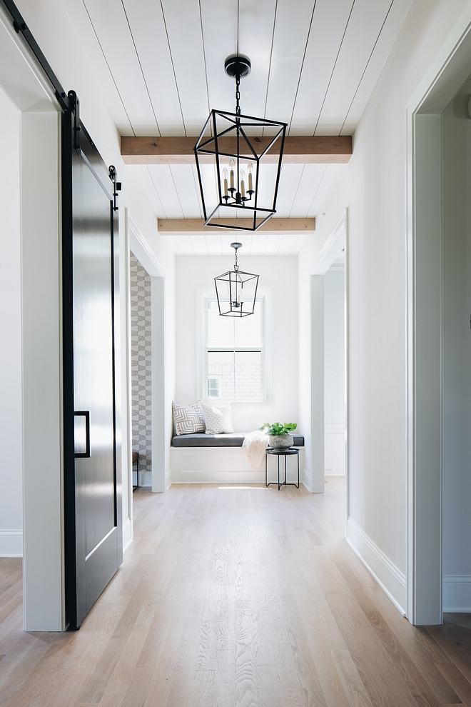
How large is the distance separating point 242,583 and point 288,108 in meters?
2.92

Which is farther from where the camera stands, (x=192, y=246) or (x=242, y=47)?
(x=192, y=246)

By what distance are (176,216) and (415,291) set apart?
351 cm

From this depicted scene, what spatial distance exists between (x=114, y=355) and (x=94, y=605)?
1413 millimetres

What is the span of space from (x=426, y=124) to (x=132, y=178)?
2.36 m

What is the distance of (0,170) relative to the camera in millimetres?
3416

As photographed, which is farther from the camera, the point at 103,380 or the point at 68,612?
the point at 103,380

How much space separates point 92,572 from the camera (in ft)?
8.42

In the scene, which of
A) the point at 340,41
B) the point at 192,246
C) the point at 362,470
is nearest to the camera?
the point at 340,41

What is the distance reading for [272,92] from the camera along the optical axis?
2941mm

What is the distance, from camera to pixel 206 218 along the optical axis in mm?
2652

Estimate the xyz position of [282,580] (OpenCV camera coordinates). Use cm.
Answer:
(28, 135, 294)

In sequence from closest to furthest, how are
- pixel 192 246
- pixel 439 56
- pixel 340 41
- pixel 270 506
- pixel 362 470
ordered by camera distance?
pixel 439 56 → pixel 340 41 → pixel 362 470 → pixel 270 506 → pixel 192 246

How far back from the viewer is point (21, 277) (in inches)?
89.4

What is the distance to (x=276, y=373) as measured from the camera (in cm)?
691

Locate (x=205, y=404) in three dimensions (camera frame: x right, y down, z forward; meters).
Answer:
(-0.40, 0.68, 6.58)

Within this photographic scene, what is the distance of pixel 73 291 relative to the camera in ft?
7.59

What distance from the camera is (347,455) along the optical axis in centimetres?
377

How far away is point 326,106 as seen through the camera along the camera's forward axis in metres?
3.13

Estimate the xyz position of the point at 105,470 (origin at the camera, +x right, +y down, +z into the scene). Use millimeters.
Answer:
(-755, 681, 2891)

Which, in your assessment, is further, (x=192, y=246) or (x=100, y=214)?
(x=192, y=246)

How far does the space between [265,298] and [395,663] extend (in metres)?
5.37

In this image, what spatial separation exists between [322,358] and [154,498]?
7.84 ft
